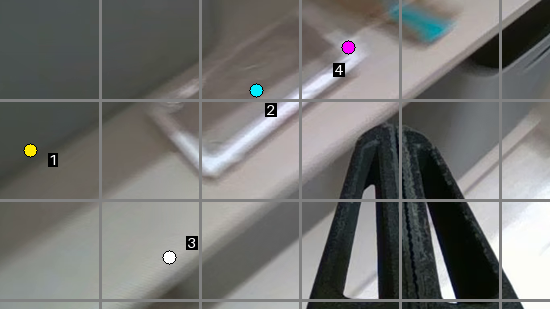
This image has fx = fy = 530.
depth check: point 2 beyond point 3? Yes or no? yes
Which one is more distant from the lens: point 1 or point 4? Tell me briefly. It's point 4.
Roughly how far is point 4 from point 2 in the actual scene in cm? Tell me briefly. I'd say 8.6 centimetres.
